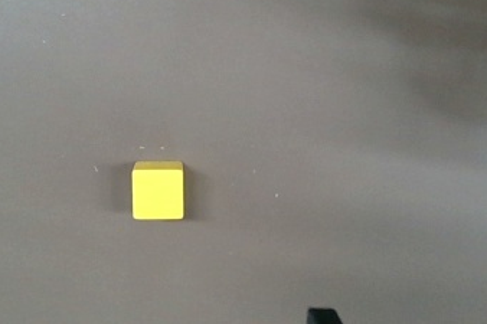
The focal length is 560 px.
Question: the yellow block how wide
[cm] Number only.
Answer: 5.3

